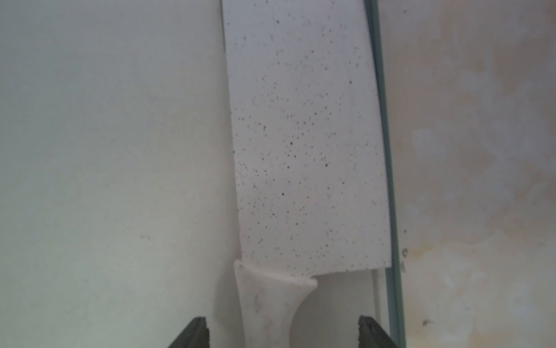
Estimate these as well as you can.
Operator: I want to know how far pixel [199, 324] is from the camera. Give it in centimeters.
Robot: 8.5 cm
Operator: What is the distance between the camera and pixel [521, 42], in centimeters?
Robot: 11.0 cm
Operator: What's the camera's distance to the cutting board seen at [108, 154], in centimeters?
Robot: 10.8 cm
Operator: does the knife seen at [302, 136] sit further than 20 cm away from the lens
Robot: No
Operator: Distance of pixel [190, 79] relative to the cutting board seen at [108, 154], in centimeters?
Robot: 5.0 cm
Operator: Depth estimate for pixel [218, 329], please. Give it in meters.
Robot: 0.103 m
